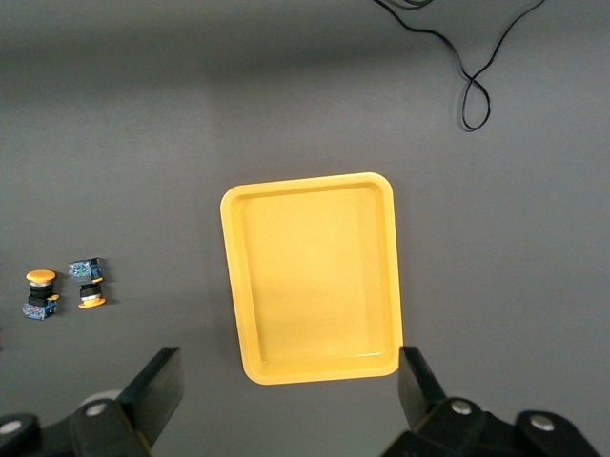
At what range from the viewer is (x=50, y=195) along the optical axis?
0.61 metres

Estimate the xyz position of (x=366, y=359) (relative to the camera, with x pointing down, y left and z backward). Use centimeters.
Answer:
(22.0, -10.0, -62.6)

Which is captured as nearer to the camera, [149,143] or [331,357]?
[149,143]

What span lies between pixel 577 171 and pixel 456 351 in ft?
1.14

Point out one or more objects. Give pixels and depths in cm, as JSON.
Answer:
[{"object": "yellow tray", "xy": [310, 276], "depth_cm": 61.2}]

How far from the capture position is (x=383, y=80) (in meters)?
0.56

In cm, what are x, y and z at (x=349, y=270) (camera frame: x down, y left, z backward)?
(6.7, -6.8, -60.8)

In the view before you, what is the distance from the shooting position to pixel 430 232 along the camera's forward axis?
1.950 ft

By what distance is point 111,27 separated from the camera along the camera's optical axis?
22.06 inches

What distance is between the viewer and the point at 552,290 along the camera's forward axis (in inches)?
23.72

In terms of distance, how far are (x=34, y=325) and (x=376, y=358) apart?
603 millimetres

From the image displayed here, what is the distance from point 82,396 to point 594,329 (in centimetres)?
90.3

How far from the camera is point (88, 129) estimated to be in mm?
587

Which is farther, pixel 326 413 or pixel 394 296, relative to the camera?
pixel 326 413

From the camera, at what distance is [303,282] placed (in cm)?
61.4

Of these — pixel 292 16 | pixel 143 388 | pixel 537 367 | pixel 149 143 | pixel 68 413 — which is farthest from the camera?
pixel 68 413

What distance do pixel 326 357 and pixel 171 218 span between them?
0.35 m

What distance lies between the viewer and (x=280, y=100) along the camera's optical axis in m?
0.57
